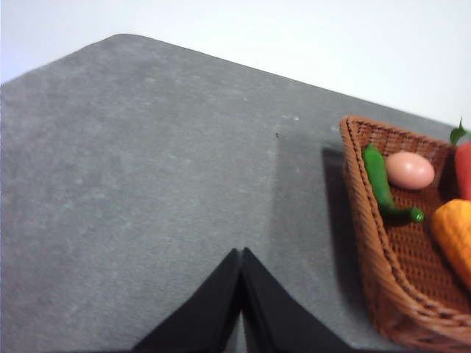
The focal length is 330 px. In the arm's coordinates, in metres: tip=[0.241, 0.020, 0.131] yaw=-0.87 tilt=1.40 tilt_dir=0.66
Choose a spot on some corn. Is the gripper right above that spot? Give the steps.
Corn: at (455, 239)
Spot straight below the gripper: below the image
Gap right in the image: about 0.216 m
Gap up in the image: about 0.144 m
Image right, in the arm's axes = (cos(yaw), sin(yaw)) = (cos(-0.87), sin(-0.87)) = (0.645, -0.764)
Image up, in the arm's axes = (-sin(yaw), cos(yaw)) = (0.764, 0.645)
Move = gap right * image right + gap up * image up = 0.216 * (0.645, -0.764) + 0.144 * (0.764, 0.645) = (0.249, -0.072) m
Target = tip + move = (0.241, 0.020) + (0.249, -0.072) = (0.490, -0.052) m
Length of the move = sqrt(0.249^2 + (-0.072)^2) = 0.259 m
Lined up (within 0.02 m)? 0.259 >= 0.02, so no
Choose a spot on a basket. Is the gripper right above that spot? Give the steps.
Basket: at (367, 242)
Spot straight below the gripper: below the image
Gap right in the image: about 0.104 m
Gap up in the image: about 0.092 m
Image right, in the arm's axes = (cos(yaw), sin(yaw)) = (cos(-0.87), sin(-0.87)) = (0.645, -0.764)
Image up, in the arm's axes = (-sin(yaw), cos(yaw)) = (0.764, 0.645)
Move = gap right * image right + gap up * image up = 0.104 * (0.645, -0.764) + 0.092 * (0.764, 0.645) = (0.137, -0.020) m
Target = tip + move = (0.241, 0.020) + (0.137, -0.020) = (0.378, 0.000) m
Length of the move = sqrt(0.137^2 + (-0.020)^2) = 0.138 m
Lined up (within 0.02 m)? 0.138 >= 0.02, so no
